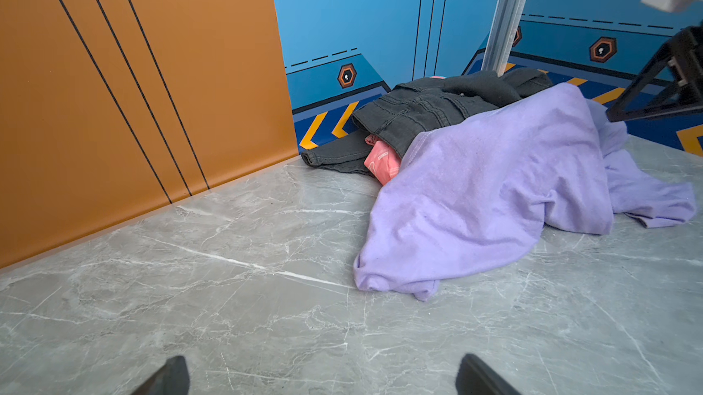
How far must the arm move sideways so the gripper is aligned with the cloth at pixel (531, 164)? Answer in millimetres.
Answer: 266 millimetres to the right
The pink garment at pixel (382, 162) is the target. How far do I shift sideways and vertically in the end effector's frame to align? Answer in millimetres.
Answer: 96 millimetres to the right, 46 millimetres down
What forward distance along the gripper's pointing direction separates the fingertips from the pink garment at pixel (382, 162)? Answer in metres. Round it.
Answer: about 0.37 metres
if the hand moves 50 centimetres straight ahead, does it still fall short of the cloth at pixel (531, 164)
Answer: no
